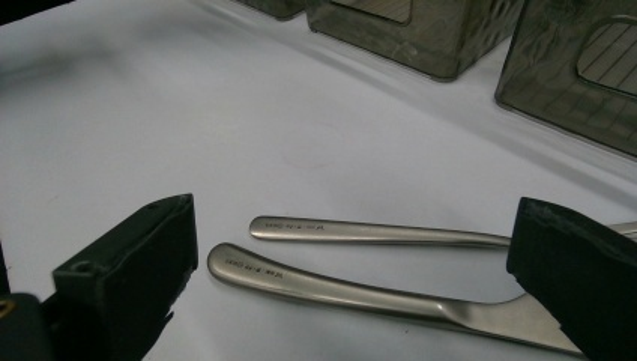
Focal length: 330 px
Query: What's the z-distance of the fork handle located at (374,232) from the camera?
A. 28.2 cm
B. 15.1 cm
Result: B.
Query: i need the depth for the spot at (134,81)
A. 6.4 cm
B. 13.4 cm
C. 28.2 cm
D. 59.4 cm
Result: C.
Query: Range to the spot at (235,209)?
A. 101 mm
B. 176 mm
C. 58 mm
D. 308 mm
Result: B.
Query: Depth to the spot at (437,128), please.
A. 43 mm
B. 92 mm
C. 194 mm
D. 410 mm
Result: C.
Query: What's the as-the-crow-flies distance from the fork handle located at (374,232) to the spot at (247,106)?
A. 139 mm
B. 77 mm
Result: A.
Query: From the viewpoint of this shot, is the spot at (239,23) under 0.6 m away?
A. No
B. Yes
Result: B.
